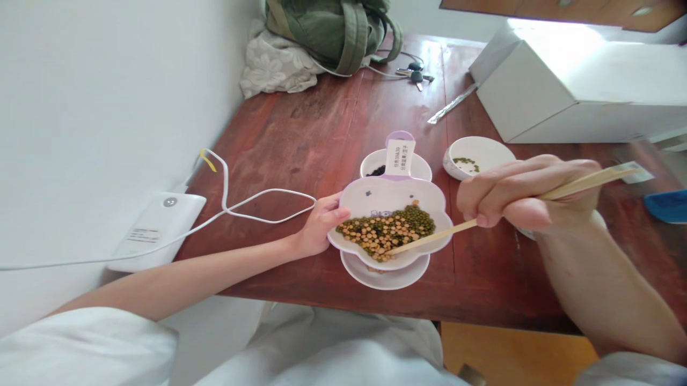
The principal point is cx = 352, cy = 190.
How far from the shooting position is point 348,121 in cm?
39.1

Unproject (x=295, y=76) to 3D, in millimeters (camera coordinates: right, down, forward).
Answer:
(-134, -357, 402)

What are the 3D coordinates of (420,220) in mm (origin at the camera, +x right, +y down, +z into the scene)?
(91, 53, 226)

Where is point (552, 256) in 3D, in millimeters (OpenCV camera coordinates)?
(227, 101, 191)

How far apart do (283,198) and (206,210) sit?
131 millimetres

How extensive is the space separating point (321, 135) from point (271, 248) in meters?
0.301

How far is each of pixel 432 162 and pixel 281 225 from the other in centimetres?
34.2

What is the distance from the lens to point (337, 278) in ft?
0.862

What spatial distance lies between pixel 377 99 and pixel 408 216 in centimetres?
40.3

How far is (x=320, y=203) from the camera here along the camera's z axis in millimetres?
224

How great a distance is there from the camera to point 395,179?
0.614 ft

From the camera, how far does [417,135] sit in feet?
1.277

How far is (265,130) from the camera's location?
0.365 m

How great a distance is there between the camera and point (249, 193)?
308 millimetres

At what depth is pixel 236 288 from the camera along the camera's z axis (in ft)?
0.829

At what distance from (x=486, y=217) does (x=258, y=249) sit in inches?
10.07

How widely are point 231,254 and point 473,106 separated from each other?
0.645 metres

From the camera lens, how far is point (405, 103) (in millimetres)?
425
